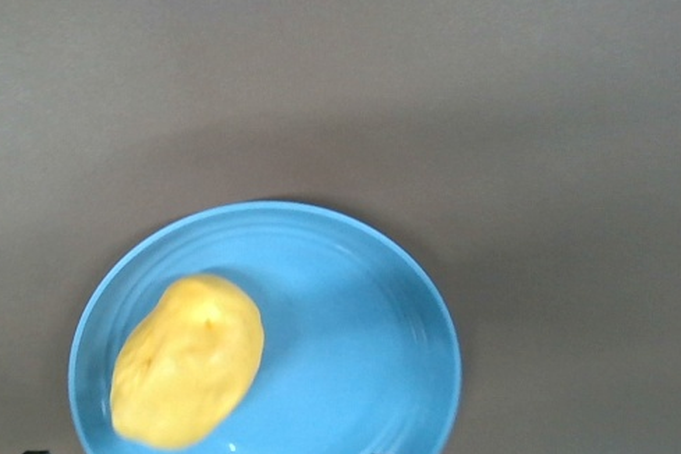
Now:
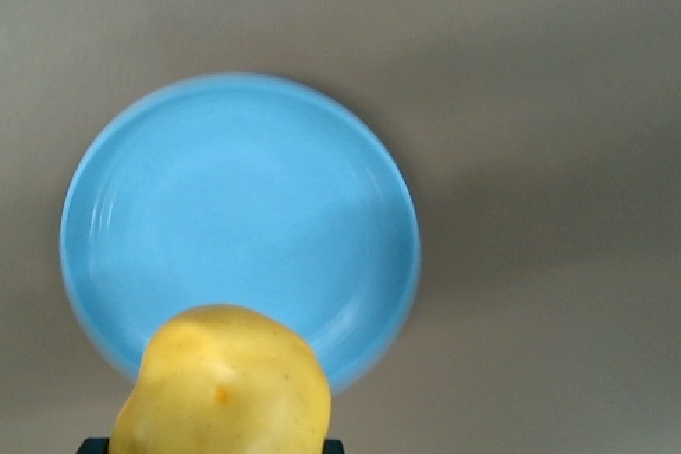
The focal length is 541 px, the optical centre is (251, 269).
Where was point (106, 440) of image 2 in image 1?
on the gripper
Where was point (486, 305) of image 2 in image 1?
[520, 442]
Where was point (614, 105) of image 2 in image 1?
[656, 248]
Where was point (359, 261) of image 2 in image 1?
[394, 393]
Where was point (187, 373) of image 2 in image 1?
moved
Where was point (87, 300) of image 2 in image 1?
[90, 426]
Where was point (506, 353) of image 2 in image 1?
out of view
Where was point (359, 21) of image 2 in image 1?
[410, 151]
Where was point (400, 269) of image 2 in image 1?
[439, 406]
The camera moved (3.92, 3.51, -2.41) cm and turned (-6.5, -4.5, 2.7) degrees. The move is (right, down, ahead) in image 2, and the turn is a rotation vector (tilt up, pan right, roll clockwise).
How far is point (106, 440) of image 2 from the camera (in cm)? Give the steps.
In image 1: it moves with the camera, so can't triangulate
Estimated depth ≈ 15.4 cm
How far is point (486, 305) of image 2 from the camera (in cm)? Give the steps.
In image 1: (520, 442)
Lens distortion: small
With the camera's turn undone = (520, 442) rotated by (6.5, 4.5, -2.7) degrees = (573, 369)
Parallax in x = 573 - 486 = 87 px
Pixels from centre = 573 - 251 = 322 px
Depth = (focal length * move right - pixels from centre * move ahead) / parallax = (541 * 3.92 - 322 * (-2.41)) / 87 = (2120.72 - (-776.02)) / 87 = 2896.74 / 87 = 33.3 cm
